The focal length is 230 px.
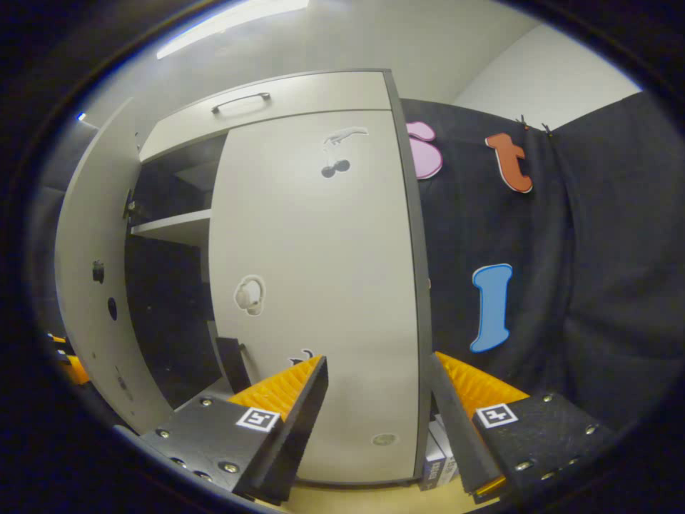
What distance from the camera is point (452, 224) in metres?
0.565

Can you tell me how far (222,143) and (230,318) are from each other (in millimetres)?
334

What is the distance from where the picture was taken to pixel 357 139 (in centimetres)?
27.2

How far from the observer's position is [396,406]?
0.789ft

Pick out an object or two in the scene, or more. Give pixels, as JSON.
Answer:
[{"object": "shelf", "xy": [171, 226]}]

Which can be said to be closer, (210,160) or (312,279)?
(312,279)

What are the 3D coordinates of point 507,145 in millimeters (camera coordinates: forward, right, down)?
(577, 575, -474)

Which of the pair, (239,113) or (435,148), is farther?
(435,148)

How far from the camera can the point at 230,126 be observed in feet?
0.956

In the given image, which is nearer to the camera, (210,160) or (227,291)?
(227,291)

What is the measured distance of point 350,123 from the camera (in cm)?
27.6

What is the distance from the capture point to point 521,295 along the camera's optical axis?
0.547 metres

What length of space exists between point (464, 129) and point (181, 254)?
96.4cm

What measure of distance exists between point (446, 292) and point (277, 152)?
0.538 metres

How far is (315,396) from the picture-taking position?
10.8 centimetres

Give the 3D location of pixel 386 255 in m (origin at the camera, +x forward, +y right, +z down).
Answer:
(0.254, 0.049, -0.002)

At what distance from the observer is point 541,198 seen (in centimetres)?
54.9

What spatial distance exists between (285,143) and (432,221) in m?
0.438
